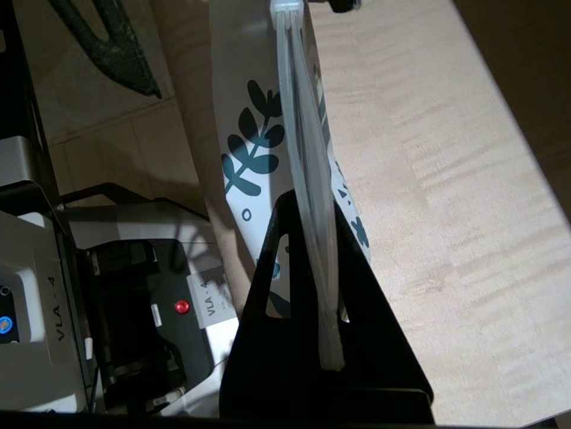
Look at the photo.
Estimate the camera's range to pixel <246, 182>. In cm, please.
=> 13.2 centimetres
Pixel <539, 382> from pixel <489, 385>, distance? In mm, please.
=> 28 millimetres
